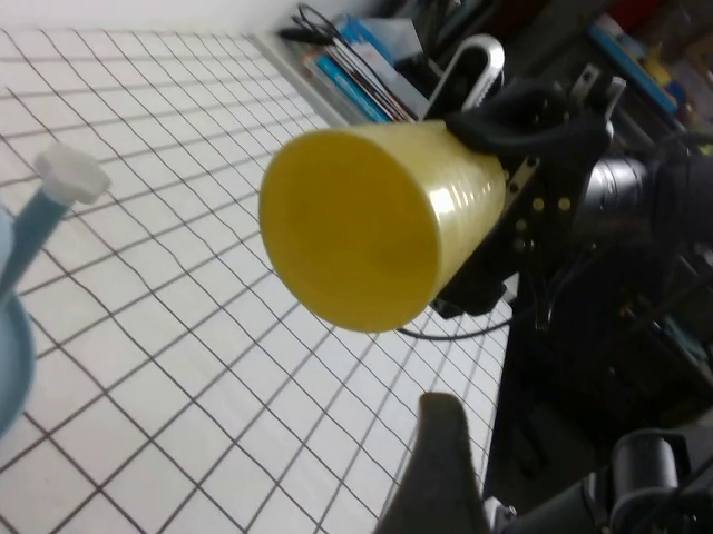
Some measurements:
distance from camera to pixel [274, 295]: 25 in
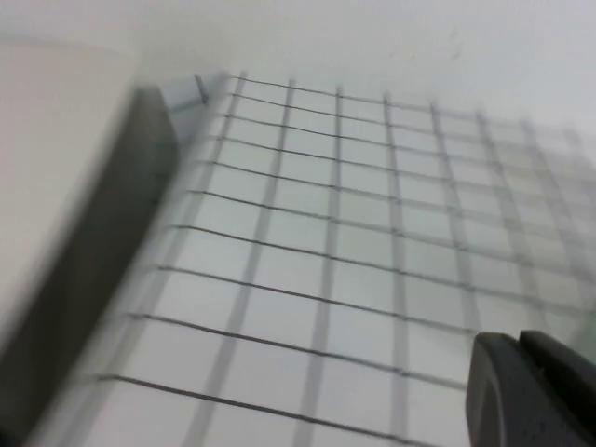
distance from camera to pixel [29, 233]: 13 in
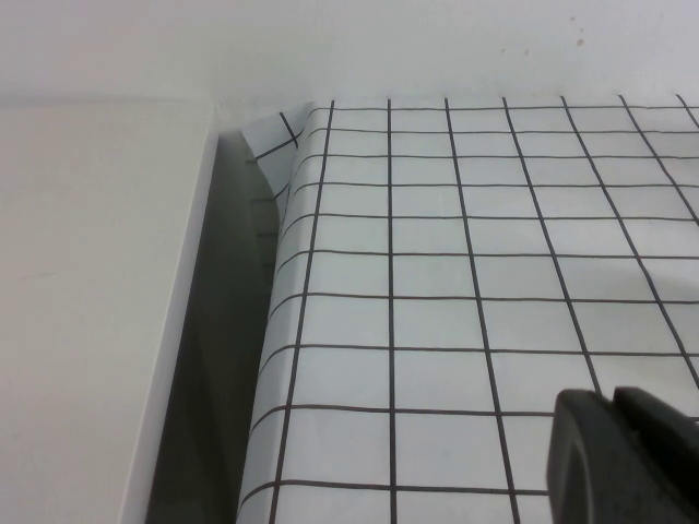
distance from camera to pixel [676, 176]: 18 in
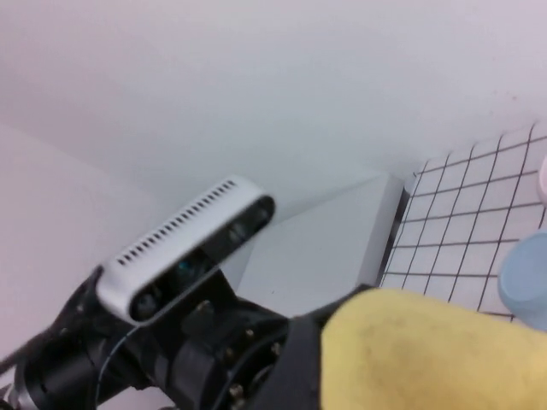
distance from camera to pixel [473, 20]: 18 in
